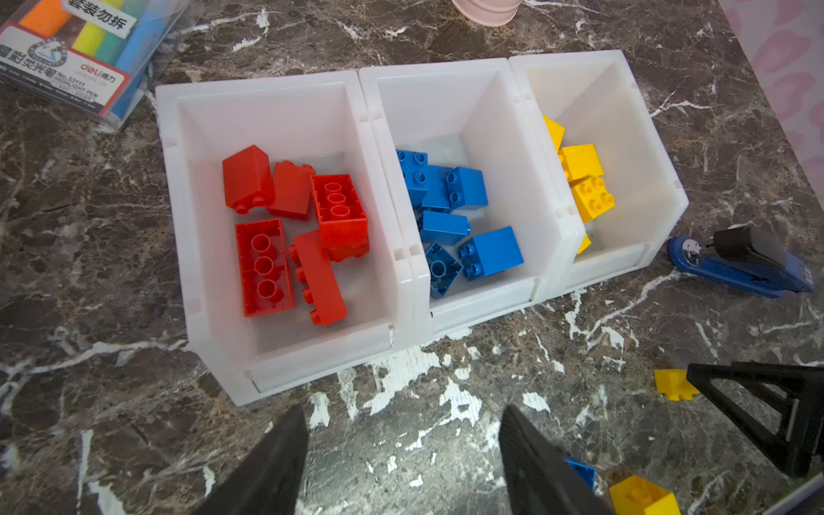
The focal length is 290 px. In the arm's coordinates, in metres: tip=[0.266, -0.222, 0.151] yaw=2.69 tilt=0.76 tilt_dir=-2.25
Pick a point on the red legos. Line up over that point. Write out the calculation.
Red legos: at (319, 273)
Going straight down, the gripper lands at: (359, 375)
Error right in the picture: about -0.035 m
Error up in the picture: about 0.068 m
Picture right, in the arm's axes = (cos(yaw), sin(yaw)) = (cos(2.69), sin(2.69)) = (-0.900, 0.436)
Picture up, in the arm's axes = (-sin(yaw), cos(yaw)) = (-0.436, -0.900)
Move = error right * picture right + error up * picture up = -0.035 * (-0.900, 0.436) + 0.068 * (-0.436, -0.900) = (0.002, -0.076) m
Goal = tip + move = (0.266, -0.222) + (0.002, -0.076) = (0.268, -0.298) m
Distance to move = sqrt(0.002^2 + (-0.076)^2) = 0.076 m
Already lined up (within 0.02 m)? 0.076 >= 0.02, so no
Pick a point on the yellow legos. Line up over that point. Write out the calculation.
Yellow legos: at (584, 183)
Going straight down, the gripper lands at: (359, 375)
Error right in the picture: about 0.196 m
Error up in the picture: about 0.155 m
Picture right, in the arm's axes = (cos(yaw), sin(yaw)) = (cos(2.69), sin(2.69)) = (-0.900, 0.436)
Picture up, in the arm's axes = (-sin(yaw), cos(yaw)) = (-0.436, -0.900)
Move = error right * picture right + error up * picture up = 0.196 * (-0.900, 0.436) + 0.155 * (-0.436, -0.900) = (-0.244, -0.054) m
Goal = tip + move = (0.266, -0.222) + (-0.244, -0.054) = (0.022, -0.276) m
Distance to move = sqrt((-0.244)^2 + (-0.054)^2) = 0.250 m
Already lined up (within 0.02 m)? 0.250 >= 0.02, so no
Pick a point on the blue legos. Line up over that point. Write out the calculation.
Blue legos: at (444, 226)
Going straight down, the gripper lands at: (359, 375)
Error right in the picture: about 0.060 m
Error up in the picture: about 0.108 m
Picture right, in the arm's axes = (cos(yaw), sin(yaw)) = (cos(2.69), sin(2.69)) = (-0.900, 0.436)
Picture up, in the arm's axes = (-sin(yaw), cos(yaw)) = (-0.436, -0.900)
Move = error right * picture right + error up * picture up = 0.060 * (-0.900, 0.436) + 0.108 * (-0.436, -0.900) = (-0.101, -0.071) m
Goal = tip + move = (0.266, -0.222) + (-0.101, -0.071) = (0.165, -0.293) m
Distance to move = sqrt((-0.101)^2 + (-0.071)^2) = 0.123 m
Already lined up (within 0.02 m)? 0.123 >= 0.02, so no
